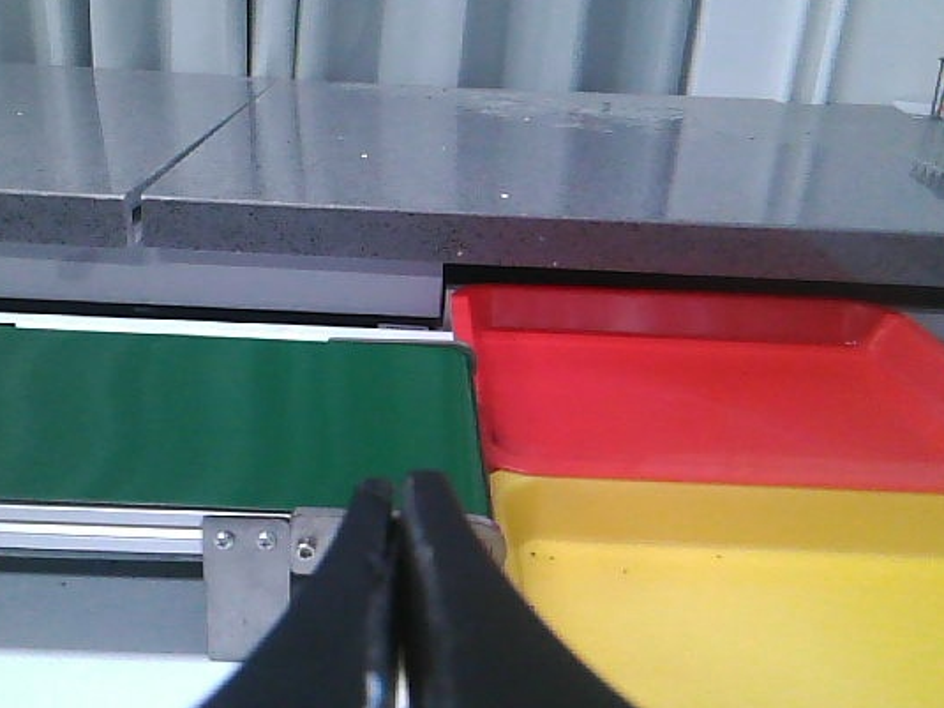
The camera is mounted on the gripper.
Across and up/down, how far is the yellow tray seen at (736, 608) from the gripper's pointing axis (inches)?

Move 5.7 in right and 7.4 in down.

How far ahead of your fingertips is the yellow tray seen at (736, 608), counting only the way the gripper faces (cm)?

Still 21.6 cm.

